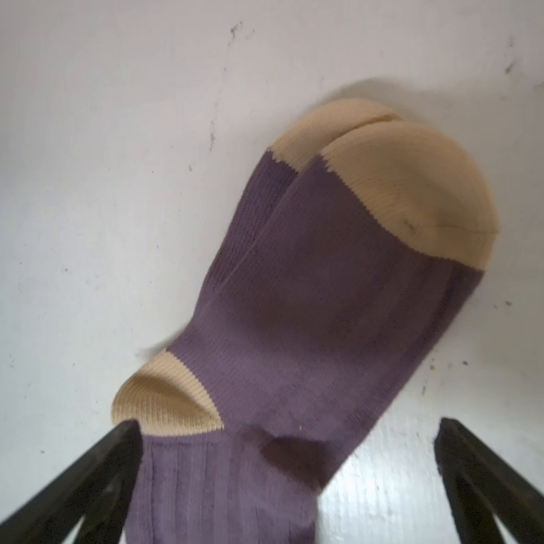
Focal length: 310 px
How far sideways must you move the gripper to be aligned with the purple knit sock at pixel (291, 361) in cm?

right 0.3 centimetres

If we only count the gripper's forward direction, how far is the purple knit sock at pixel (291, 361) from the fingertips in cm?

3.9 centimetres

